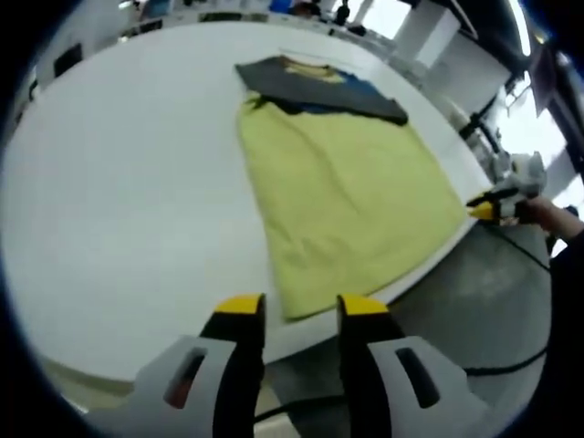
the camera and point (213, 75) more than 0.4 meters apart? no
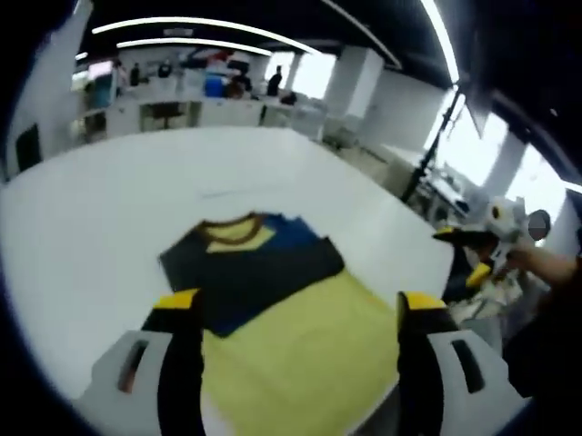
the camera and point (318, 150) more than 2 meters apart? no
